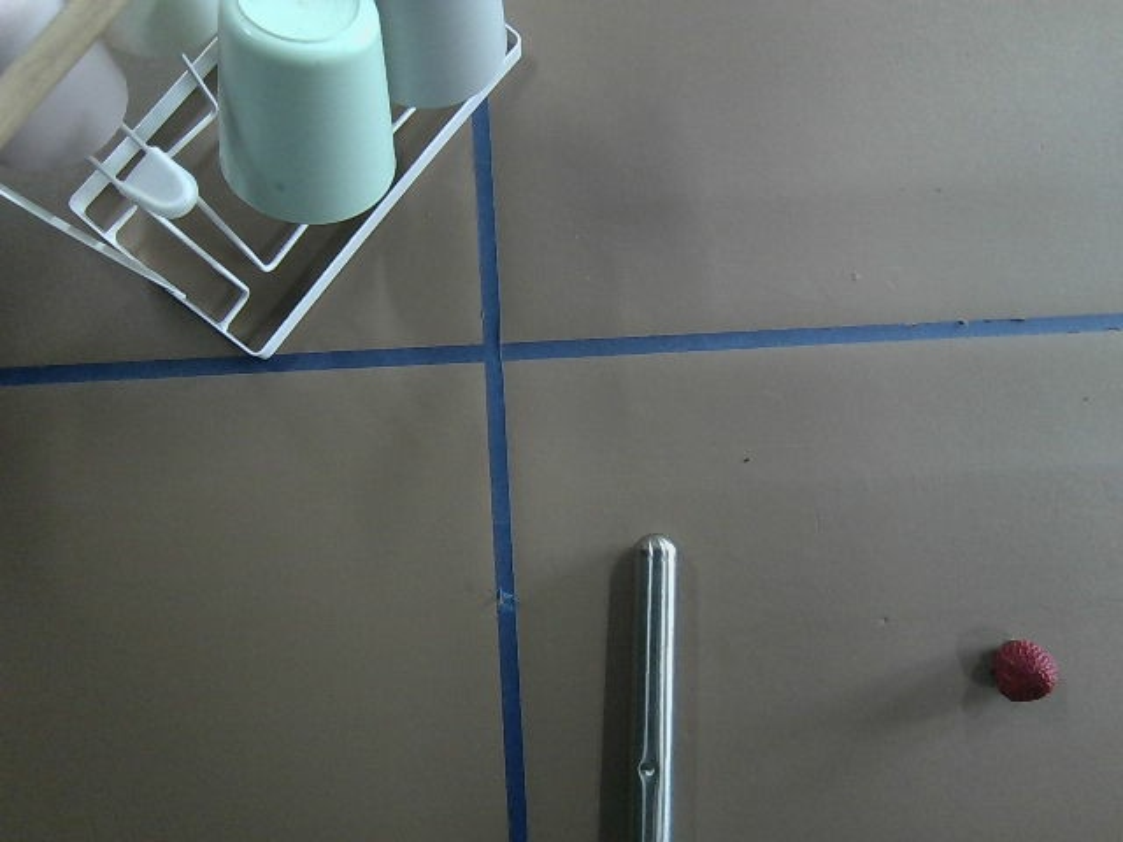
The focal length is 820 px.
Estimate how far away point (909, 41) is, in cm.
46.9
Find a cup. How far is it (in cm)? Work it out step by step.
Pixel: (306, 132)
Edges: (221, 113), (389, 110)
Size in the image = sqrt((389 - 221)**2 + (113 - 110)**2) = 168 px
True size ~ 6.5 cm
Distance from the camera = focal length * true size / size in the image = 820 * 6.5 / 168 = 31.7 cm
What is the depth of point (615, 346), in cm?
44.8
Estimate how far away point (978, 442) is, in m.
0.454
